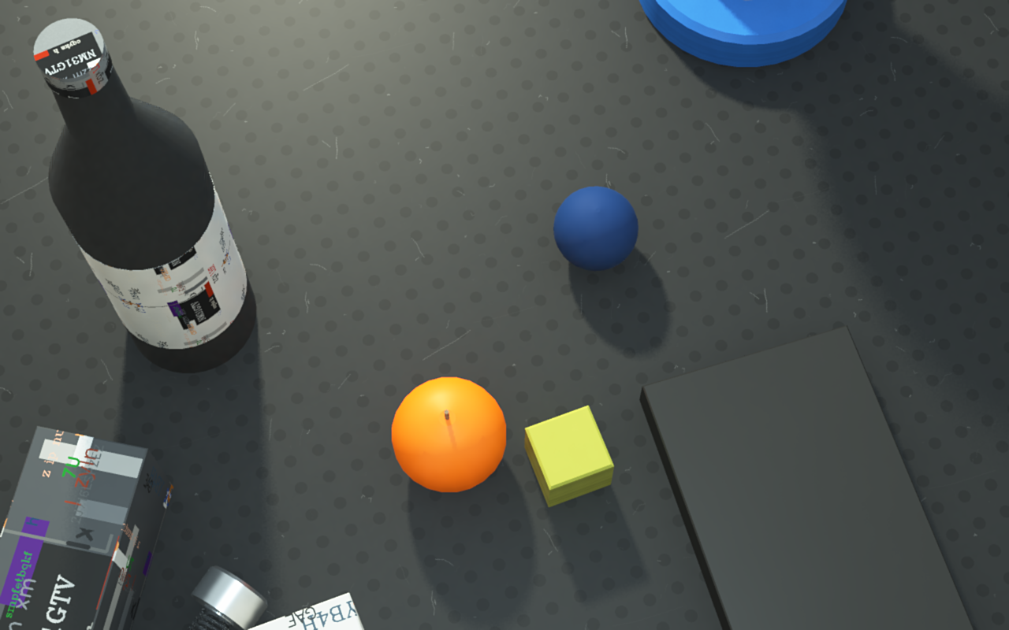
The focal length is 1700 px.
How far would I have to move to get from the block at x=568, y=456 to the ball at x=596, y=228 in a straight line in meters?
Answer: Roughly 0.135 m.
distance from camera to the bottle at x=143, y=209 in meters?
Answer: Close to 0.813 m.
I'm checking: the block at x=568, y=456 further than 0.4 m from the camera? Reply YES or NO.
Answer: YES.
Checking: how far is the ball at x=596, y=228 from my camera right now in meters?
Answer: Close to 0.976 m.
